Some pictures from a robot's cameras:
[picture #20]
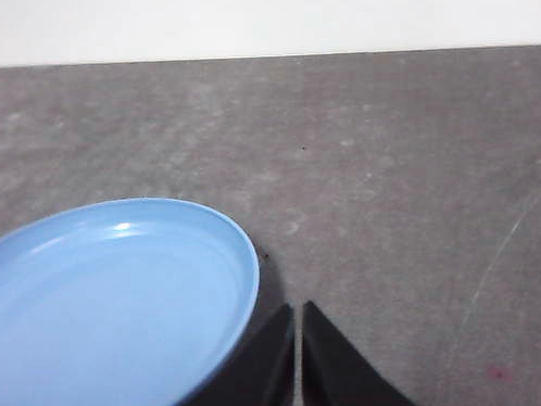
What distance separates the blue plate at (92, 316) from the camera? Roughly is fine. Approximately 304 mm.
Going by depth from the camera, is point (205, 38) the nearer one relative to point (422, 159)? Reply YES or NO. NO.
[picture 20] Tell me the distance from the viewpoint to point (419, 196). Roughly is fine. Approximately 372 mm.
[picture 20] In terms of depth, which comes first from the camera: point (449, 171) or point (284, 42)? Point (449, 171).
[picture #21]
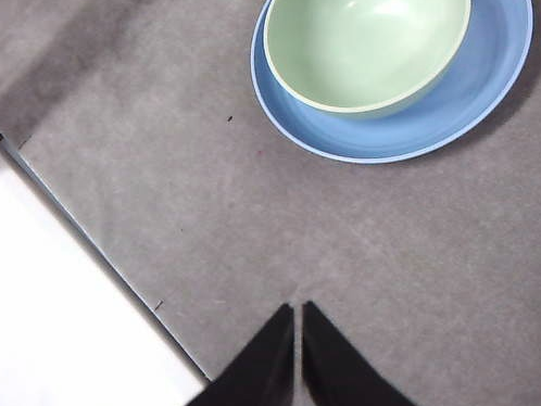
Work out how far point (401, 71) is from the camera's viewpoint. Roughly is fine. Approximately 356 mm.
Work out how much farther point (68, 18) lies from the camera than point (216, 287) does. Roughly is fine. Approximately 137 mm.
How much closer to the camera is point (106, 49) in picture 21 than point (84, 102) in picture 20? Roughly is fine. 157 mm.
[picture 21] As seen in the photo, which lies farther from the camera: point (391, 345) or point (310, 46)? Point (310, 46).
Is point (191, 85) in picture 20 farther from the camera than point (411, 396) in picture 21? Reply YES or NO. YES.
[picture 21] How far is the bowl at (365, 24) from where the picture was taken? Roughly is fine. Approximately 376 mm.
